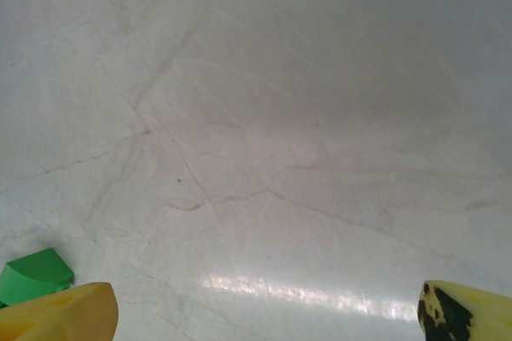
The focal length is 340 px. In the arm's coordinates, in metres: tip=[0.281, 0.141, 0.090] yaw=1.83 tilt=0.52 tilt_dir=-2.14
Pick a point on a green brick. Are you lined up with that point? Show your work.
Green brick: at (30, 276)
Spot straight below the gripper: (324, 229)
Gap right in the picture: about -0.192 m
Gap up in the picture: about -0.042 m
Picture right, in the arm's axes = (cos(yaw), sin(yaw)) = (cos(1.83), sin(1.83)) = (-0.256, 0.967)
Picture up, in the arm's axes = (-sin(yaw), cos(yaw)) = (-0.967, -0.256)
Move = gap right * picture right + gap up * picture up = -0.192 * (-0.256, 0.967) + (-0.042) * (-0.967, -0.256) = (0.090, -0.175) m
Goal = tip + move = (0.281, 0.141) + (0.090, -0.175) = (0.371, -0.034) m
Distance to move = sqrt(0.090^2 + (-0.175)^2) = 0.197 m
Lined up (within 0.02 m)? 0.197 >= 0.02, so no
